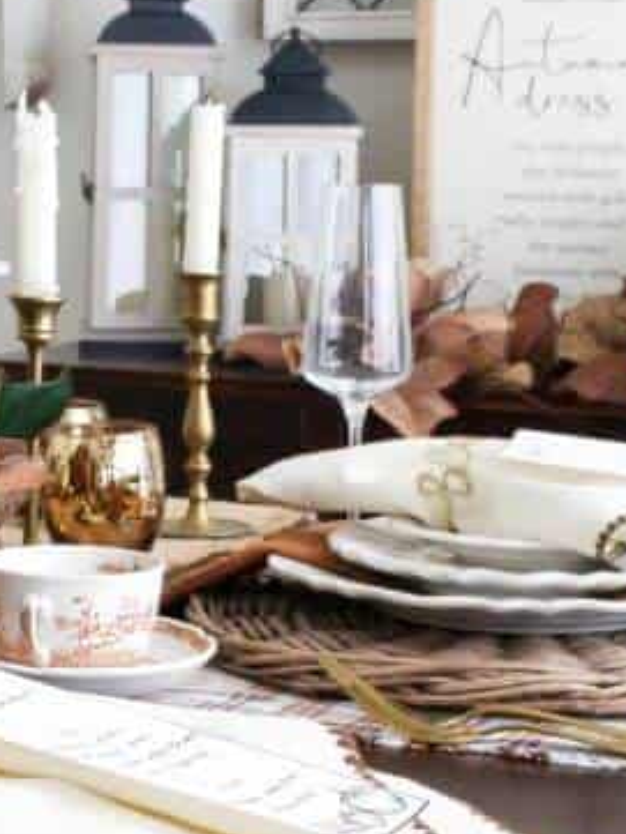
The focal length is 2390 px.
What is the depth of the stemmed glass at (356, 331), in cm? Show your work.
Opposite edges: (356, 184), (356, 447)
True size ≈ 16.3 cm
Size in the image = 447 − 184 = 263 px
Depth = focal length × true size ÷ size in the image = 2390 × 16.3 ÷ 263 = 148.1 cm
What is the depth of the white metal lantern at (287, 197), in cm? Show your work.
Opposite edges: (300, 33), (285, 335)
True size ≈ 38.6 cm
Size in the image = √((300 − 285)² + (335 − 33)²) = 302 px
Depth = focal length × true size ÷ size in the image = 2390 × 38.6 ÷ 302 = 305.5 cm
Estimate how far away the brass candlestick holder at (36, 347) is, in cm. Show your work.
Opposite edges: (36, 296), (36, 541)
True size ≈ 16.7 cm
Size in the image = 541 − 296 = 245 px
Depth = focal length × true size ÷ size in the image = 2390 × 16.7 ÷ 245 = 162.9 cm
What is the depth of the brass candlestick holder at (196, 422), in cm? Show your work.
Opposite edges: (202, 273), (189, 538)
True size ≈ 19.3 cm
Size in the image = √((202 − 189)² + (538 − 273)²) = 265 px
Depth = focal length × true size ÷ size in the image = 2390 × 19.3 ÷ 265 = 174.1 cm
